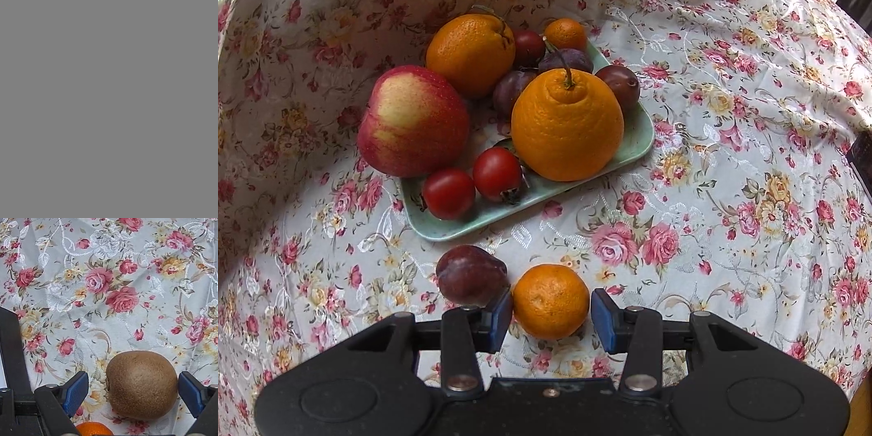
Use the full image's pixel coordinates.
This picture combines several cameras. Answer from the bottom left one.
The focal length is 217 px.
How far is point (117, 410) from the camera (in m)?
0.151
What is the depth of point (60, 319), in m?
0.192
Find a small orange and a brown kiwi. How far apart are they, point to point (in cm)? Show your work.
Small orange: at (93, 429), depth ≈ 15.4 cm
Brown kiwi: at (142, 385), depth ≈ 14.2 cm
Difference in the image plane ≈ 5.5 cm
Depth difference = 15.4 - 14.2 = 1.2 cm
Distance = √(difference in the image plane² + depth difference²) = √(5.5² + 1.2²) = 5.6 cm
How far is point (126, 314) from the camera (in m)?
0.193
